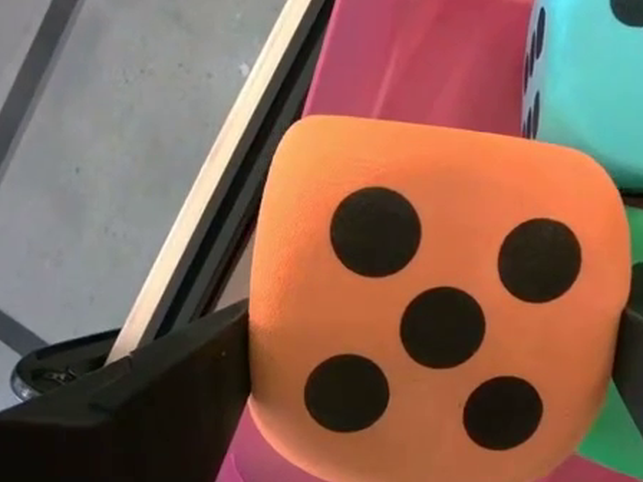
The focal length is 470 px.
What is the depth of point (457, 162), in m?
0.09
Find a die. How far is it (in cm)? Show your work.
Pixel: (439, 273)
Edges: (249, 292), (617, 327)
Apparent span = sqrt((617 - 249)^2 + (327 - 292)^2) = 370 px
True span ≈ 7.7 cm
Distance = focal length * true span / apparent span = 470 * 7.7 / 370 = 9.8 cm
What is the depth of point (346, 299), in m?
0.09
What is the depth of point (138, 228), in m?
1.16
